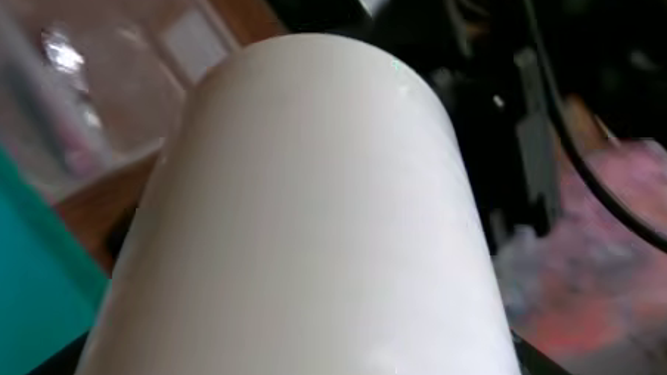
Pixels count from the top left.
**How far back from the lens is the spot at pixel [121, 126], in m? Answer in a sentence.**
The z-distance from the camera to the spot at pixel [121, 126] is 0.493 meters.

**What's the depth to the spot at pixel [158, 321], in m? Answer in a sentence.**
Relative to the camera, the spot at pixel [158, 321] sits at a depth of 0.063 meters.

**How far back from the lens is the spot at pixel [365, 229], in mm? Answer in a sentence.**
Seen from the camera, the spot at pixel [365, 229] lies at a depth of 70 millimeters.

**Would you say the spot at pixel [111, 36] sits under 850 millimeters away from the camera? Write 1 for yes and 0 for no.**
1

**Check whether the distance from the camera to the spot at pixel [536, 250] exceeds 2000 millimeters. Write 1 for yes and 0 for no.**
0

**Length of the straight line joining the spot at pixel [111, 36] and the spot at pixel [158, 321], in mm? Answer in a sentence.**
The 3D distance between the spot at pixel [111, 36] and the spot at pixel [158, 321] comes to 582 millimeters.

